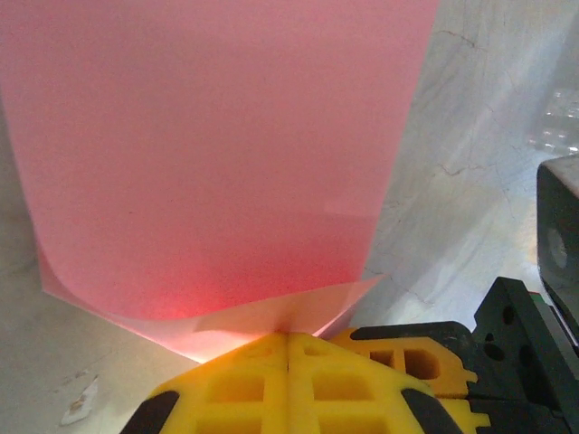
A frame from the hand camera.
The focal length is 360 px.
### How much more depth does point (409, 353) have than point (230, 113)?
4.1 centimeters.

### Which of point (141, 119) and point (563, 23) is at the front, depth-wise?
Point (141, 119).

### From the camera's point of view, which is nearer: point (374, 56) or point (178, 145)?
Point (178, 145).

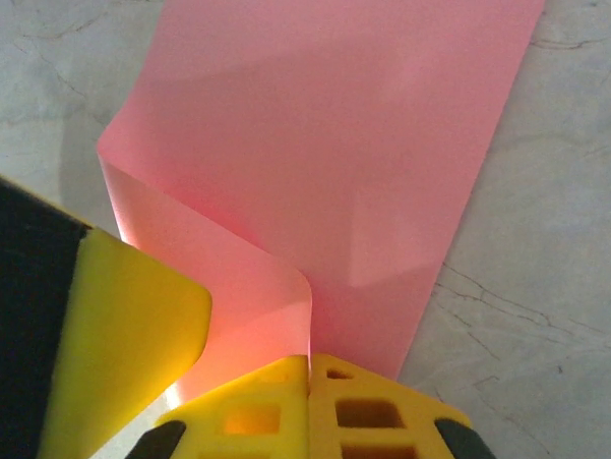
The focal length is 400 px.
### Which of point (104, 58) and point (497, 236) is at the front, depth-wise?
Point (497, 236).

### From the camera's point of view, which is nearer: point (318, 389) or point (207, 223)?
Point (318, 389).

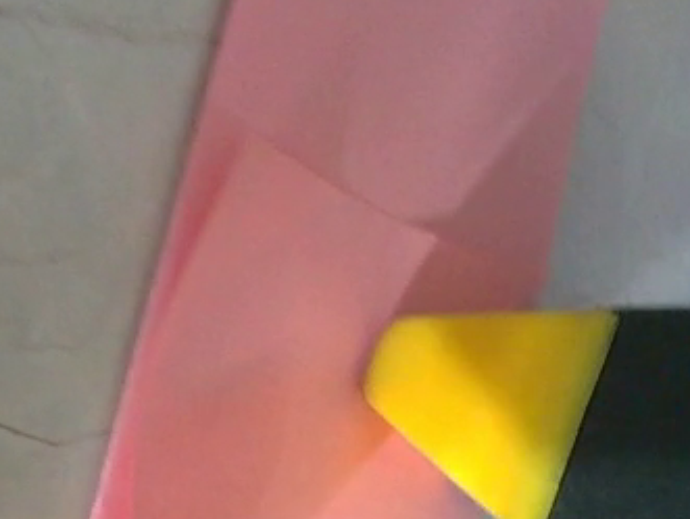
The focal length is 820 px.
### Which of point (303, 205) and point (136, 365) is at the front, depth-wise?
Point (136, 365).

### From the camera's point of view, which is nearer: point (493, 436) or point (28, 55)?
Point (28, 55).

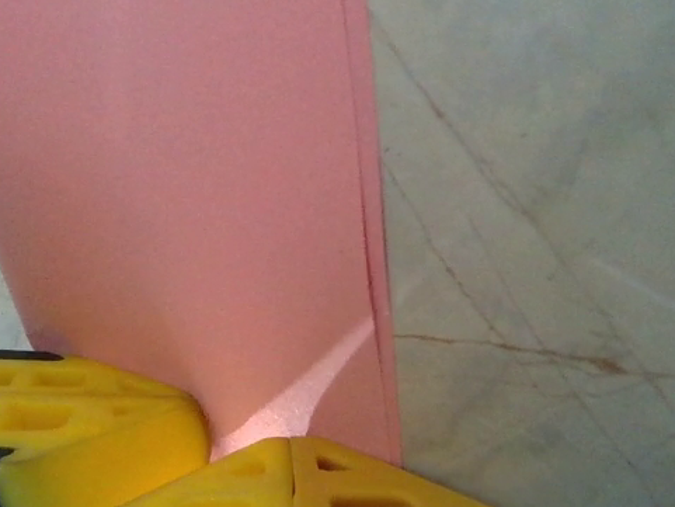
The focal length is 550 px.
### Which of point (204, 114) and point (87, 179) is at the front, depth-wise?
Point (204, 114).

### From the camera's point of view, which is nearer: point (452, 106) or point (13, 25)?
Point (452, 106).

